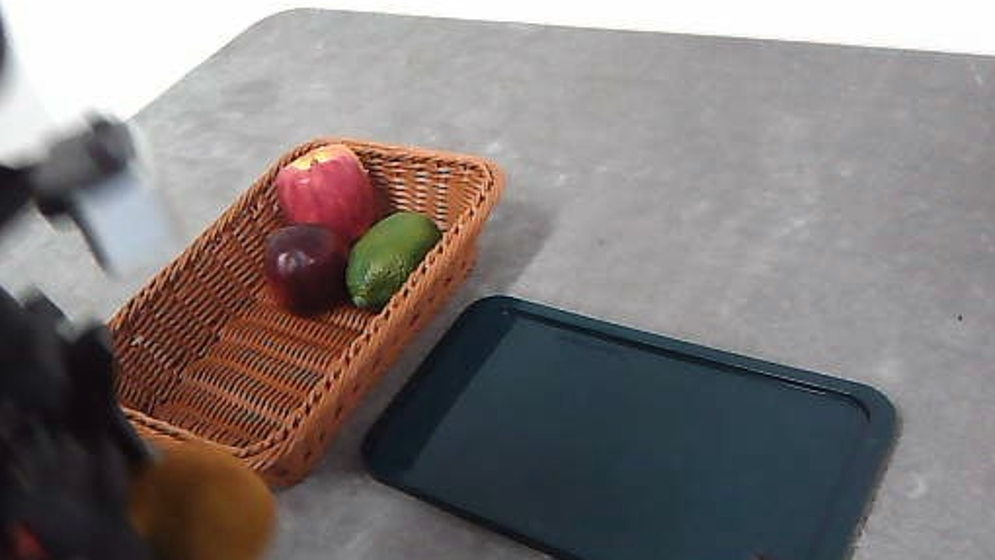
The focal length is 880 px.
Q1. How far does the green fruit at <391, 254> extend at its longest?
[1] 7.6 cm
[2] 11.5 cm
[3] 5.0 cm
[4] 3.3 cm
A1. [1] 7.6 cm

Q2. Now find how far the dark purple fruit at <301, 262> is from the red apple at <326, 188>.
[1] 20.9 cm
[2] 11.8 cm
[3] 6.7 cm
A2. [3] 6.7 cm

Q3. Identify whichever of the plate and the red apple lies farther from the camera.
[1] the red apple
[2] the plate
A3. [1] the red apple

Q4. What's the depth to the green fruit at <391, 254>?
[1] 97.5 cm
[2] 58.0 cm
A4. [2] 58.0 cm

